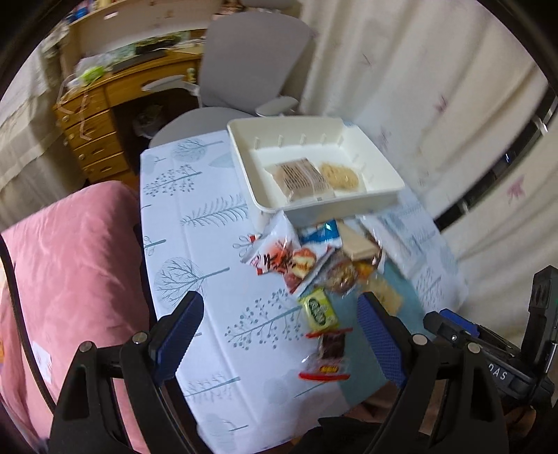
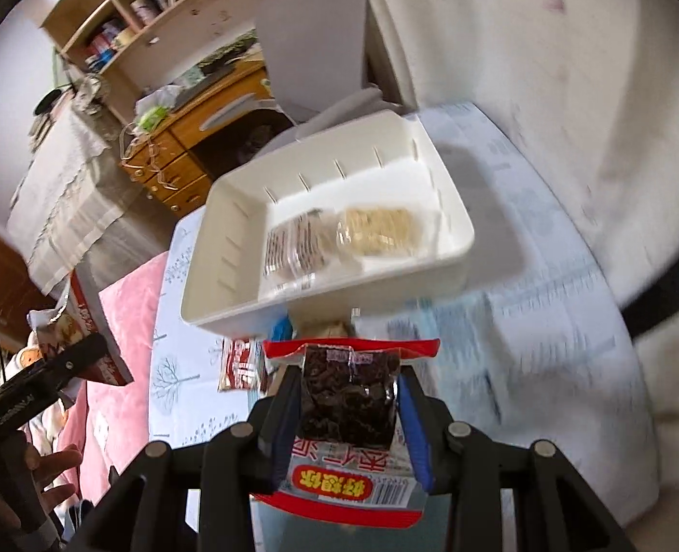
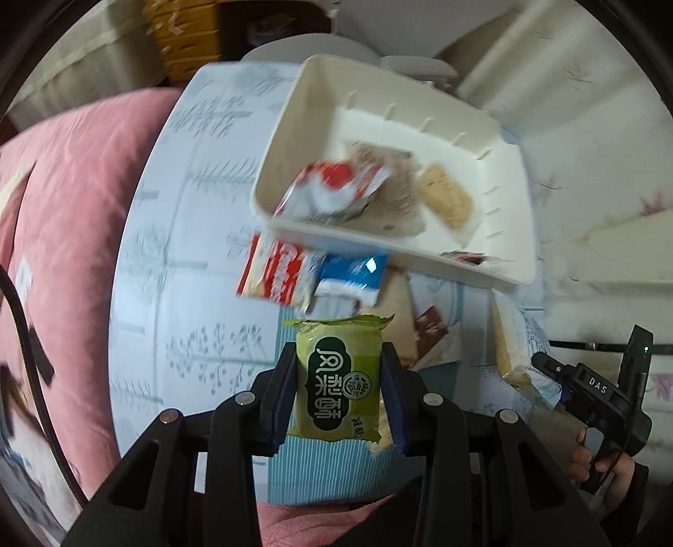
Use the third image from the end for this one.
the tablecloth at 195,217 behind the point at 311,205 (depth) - 5.8cm
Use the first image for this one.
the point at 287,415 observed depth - 23.4cm
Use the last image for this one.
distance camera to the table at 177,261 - 25.6cm
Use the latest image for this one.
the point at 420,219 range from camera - 31.2cm
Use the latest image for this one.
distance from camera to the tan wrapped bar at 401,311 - 24.7cm
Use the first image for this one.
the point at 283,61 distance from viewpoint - 61.0cm
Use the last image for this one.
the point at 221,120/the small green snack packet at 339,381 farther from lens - the point at 221,120
